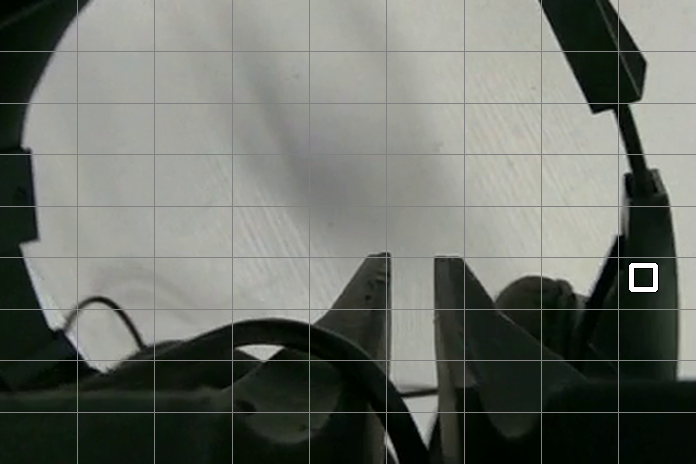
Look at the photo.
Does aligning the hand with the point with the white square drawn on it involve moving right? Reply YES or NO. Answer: YES
